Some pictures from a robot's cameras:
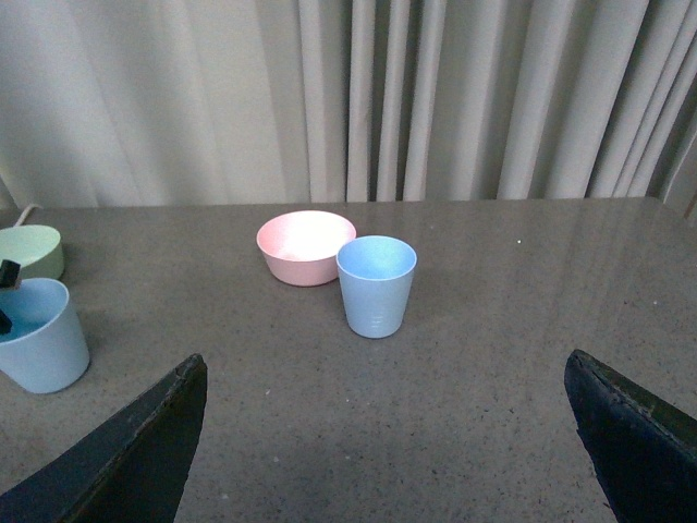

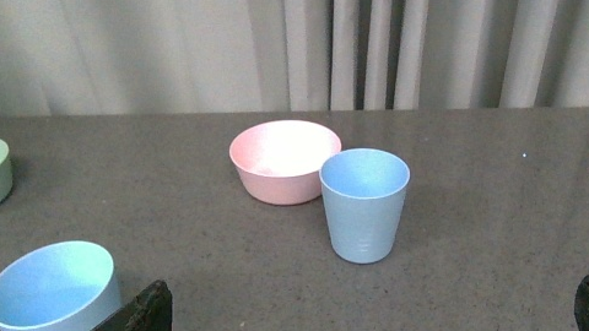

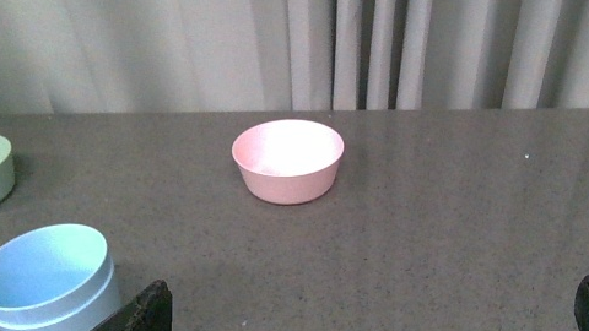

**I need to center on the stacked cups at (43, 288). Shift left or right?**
Left

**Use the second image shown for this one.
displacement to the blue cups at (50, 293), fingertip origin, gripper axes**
21.3 cm to the left, 17.7 cm down, 18.8 cm forward

